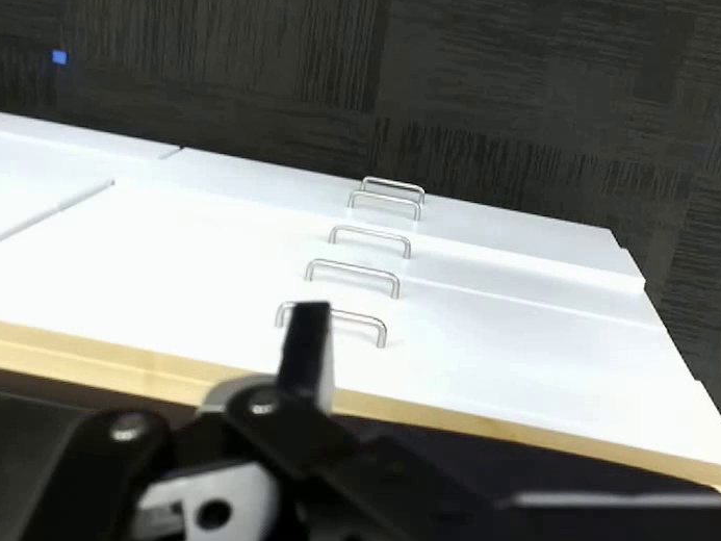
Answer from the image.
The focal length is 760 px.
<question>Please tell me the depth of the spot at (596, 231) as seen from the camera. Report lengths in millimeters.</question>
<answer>1332 millimeters</answer>
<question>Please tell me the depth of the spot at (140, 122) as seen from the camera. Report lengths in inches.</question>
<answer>60.0 inches</answer>
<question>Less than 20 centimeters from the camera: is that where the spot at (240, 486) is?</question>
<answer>yes</answer>
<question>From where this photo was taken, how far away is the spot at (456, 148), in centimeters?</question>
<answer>145.1 centimeters</answer>
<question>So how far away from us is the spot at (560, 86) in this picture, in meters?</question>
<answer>1.387 meters</answer>
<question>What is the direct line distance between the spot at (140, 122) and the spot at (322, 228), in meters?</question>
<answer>0.617 meters</answer>
